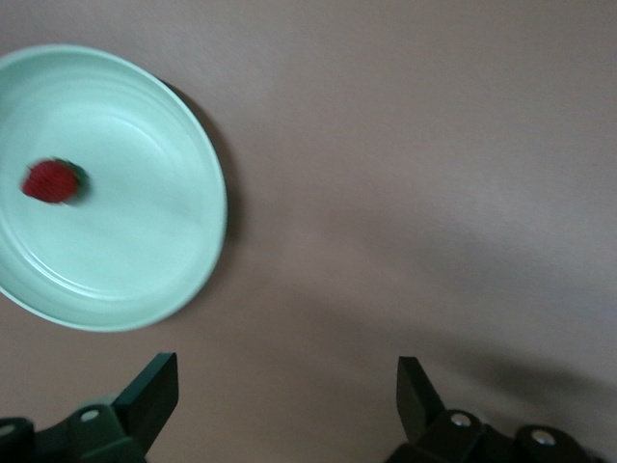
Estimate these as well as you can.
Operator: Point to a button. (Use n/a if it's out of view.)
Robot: n/a
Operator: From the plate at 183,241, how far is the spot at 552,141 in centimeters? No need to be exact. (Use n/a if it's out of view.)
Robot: 28
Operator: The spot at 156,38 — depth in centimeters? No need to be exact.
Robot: 26
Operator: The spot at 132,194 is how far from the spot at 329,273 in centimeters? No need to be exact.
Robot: 16
